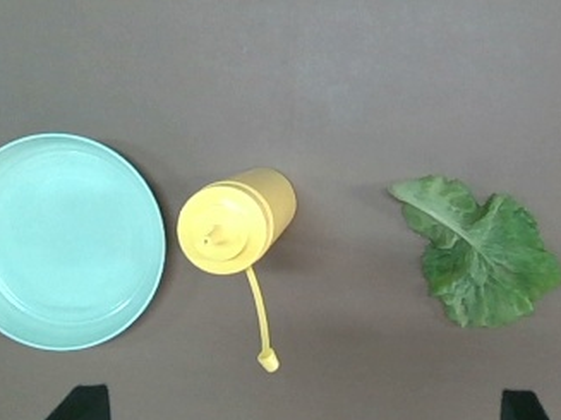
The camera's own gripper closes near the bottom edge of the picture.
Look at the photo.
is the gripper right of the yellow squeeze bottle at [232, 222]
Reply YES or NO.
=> YES
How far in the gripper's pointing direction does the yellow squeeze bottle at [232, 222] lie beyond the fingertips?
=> Approximately 28.1 cm
